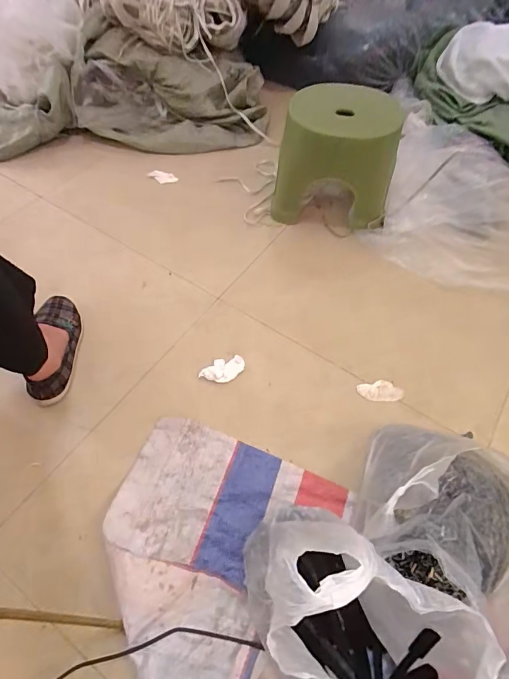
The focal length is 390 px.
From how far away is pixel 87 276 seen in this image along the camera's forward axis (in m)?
0.922

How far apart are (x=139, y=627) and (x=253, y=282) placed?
0.661 m

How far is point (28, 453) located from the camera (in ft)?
2.199

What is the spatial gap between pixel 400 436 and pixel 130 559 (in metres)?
0.449

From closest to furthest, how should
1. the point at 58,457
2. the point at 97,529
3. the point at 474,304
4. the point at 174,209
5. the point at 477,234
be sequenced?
the point at 97,529, the point at 58,457, the point at 474,304, the point at 477,234, the point at 174,209

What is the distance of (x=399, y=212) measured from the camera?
3.232 feet

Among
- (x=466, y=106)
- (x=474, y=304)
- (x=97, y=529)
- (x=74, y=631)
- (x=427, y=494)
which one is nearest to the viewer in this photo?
(x=427, y=494)

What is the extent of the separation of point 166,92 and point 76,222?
55.5cm

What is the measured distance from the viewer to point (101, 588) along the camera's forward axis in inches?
22.31

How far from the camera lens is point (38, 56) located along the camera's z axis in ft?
4.279

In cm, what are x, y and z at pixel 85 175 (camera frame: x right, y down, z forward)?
(-52.7, -51.3, 120.8)

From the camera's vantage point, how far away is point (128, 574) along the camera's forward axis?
1.713ft

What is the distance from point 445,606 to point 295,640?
159 millimetres

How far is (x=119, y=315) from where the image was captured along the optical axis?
0.845 m

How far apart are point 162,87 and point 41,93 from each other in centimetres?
38.9

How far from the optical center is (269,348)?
2.604 feet

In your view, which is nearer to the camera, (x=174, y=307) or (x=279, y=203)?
(x=174, y=307)

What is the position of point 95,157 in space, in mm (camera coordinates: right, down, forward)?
(-509, -581, 1235)

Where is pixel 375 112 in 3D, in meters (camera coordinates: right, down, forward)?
(0.293, -0.548, 0.939)

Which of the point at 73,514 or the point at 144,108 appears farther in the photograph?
the point at 144,108

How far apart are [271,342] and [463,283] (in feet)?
1.566

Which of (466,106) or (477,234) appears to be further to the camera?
(466,106)

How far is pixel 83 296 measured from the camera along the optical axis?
900 millimetres
